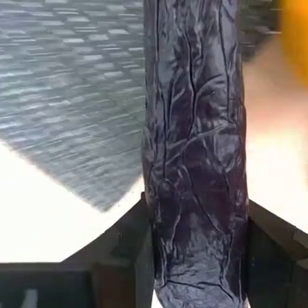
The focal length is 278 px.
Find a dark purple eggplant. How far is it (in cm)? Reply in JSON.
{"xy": [193, 128], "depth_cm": 7.6}
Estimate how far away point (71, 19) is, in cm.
10.9
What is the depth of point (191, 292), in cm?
8.2
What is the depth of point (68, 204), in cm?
15.9
